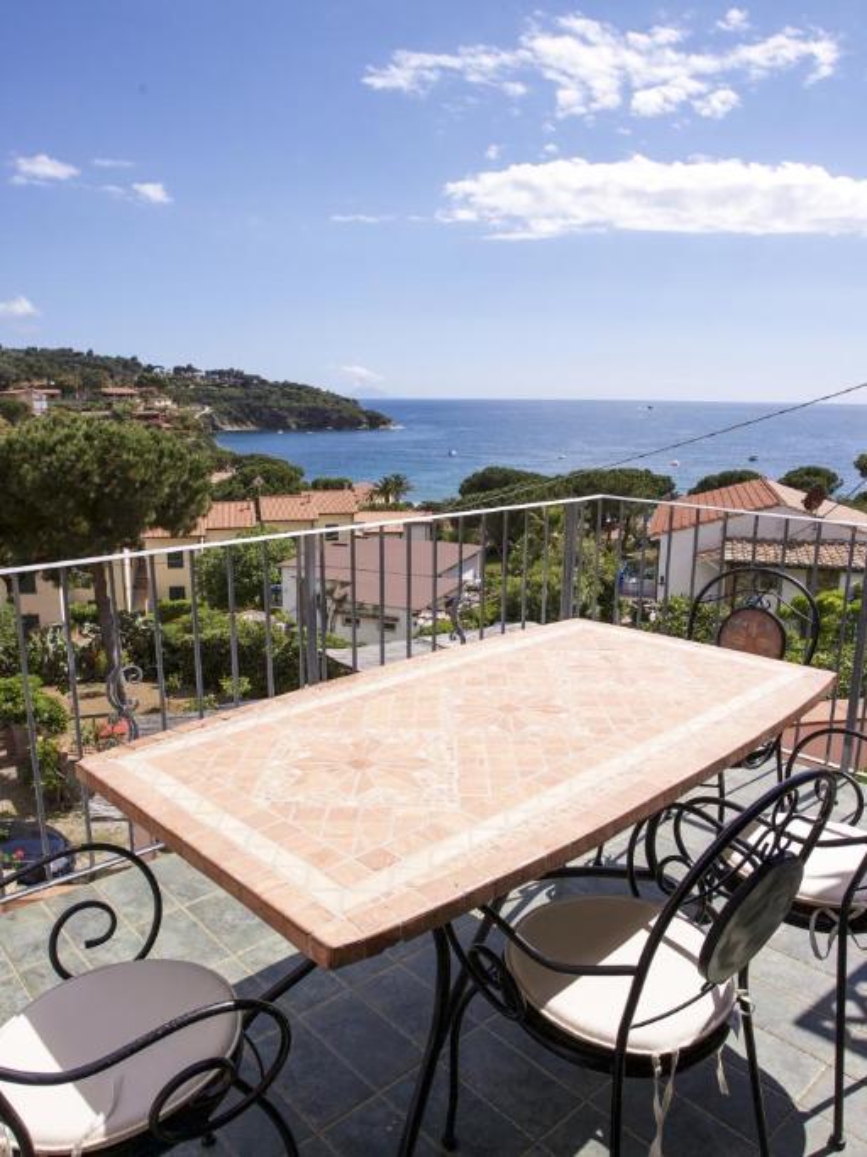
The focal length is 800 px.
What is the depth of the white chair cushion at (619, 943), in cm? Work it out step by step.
Edges: (514, 926), (734, 1009)
Real size ≈ 41.1 cm
Size in the image = √((734 − 514)² + (1009 − 926)²) = 235 px
Depth = focal length × real size ÷ size in the image = 800 × 41.1 ÷ 235 = 139.9 cm
